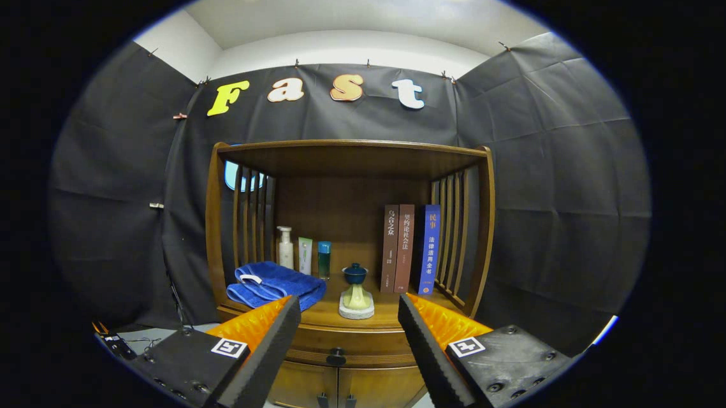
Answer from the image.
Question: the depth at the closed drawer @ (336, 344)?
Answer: 31.3 centimetres

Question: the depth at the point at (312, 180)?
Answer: 69.5 centimetres

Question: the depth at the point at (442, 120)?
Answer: 114.2 centimetres

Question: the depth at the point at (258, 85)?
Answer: 107.0 centimetres

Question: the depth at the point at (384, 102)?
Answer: 112.2 centimetres

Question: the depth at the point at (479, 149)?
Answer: 36.6 centimetres

